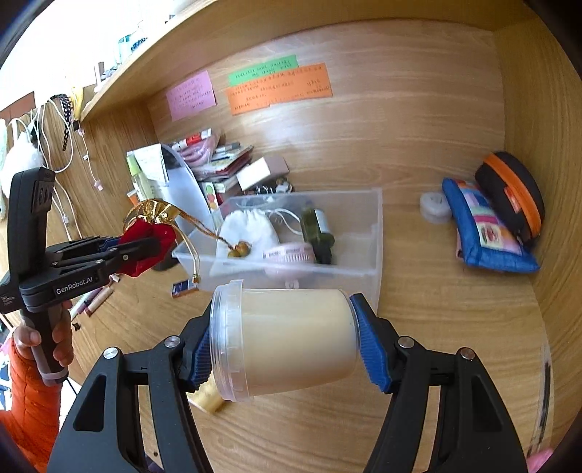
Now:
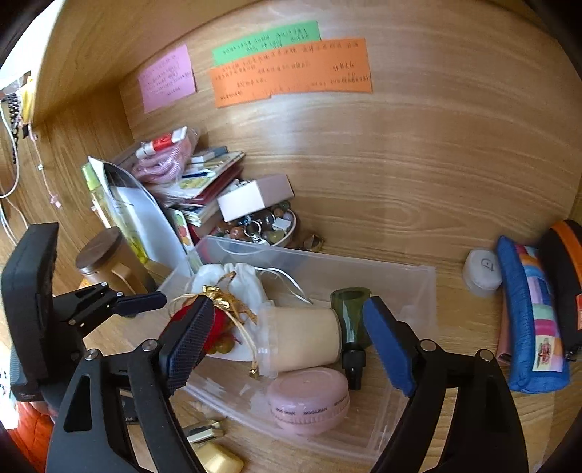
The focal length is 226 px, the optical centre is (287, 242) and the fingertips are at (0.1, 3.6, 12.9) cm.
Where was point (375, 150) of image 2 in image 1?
[339, 133]
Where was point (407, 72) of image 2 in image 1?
[353, 79]
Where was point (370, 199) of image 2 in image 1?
[340, 167]
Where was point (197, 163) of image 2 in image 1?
[220, 152]
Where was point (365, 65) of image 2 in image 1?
[326, 80]
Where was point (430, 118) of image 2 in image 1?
[372, 106]
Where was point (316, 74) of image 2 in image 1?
[297, 88]
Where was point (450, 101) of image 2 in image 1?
[382, 92]
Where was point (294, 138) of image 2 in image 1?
[286, 131]
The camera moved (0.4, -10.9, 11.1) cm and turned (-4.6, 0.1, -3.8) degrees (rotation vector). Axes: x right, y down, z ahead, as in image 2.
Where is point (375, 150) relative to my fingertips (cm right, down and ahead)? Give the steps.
In image 1: (339, 133)
Lens distortion: too large to triangulate
Estimated depth ~ 22.7 cm
Right of the camera ~ 10.0 cm
Down from the camera ~ -10.4 cm
Offset = (right, down, depth) - fingertips = (10.0, -10.4, 22.7) - (0.1, 3.6, 12.9) = (9.9, -14.0, 9.8) cm
If I closed now, would that point be between the fingertips? no
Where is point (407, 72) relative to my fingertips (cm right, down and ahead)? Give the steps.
In image 1: (353, 79)
Lens distortion: too large to triangulate
Estimated depth ~ 15.2 cm
Right of the camera ~ 12.0 cm
Down from the camera ~ -17.0 cm
Offset = (right, down, depth) - fingertips = (12.0, -17.0, 15.2) - (0.1, 3.6, 12.9) = (11.9, -20.6, 2.3) cm
If I closed now, would that point be between the fingertips? no
